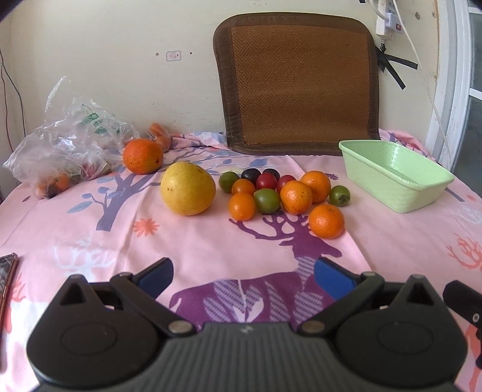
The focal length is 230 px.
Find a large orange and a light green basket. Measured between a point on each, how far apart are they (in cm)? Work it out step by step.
Large orange: at (317, 180), depth ≈ 26.1 cm
Light green basket: at (409, 173), depth ≈ 34.6 cm
Offset across the image ≈ 23.0 cm
Depth offset = 34.6 - 26.1 = 8.5 cm
Straight-line distance = sqrt(offset across the image^2 + depth offset^2) = sqrt(23.0^2 + 8.5^2) = 24.5 cm
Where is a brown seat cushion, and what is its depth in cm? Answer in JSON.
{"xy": [298, 78], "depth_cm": 43.1}
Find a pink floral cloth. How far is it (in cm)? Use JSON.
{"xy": [251, 270], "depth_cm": 19.3}
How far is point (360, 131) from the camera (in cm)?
49.6
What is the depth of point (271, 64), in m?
0.415
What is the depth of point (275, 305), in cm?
16.2
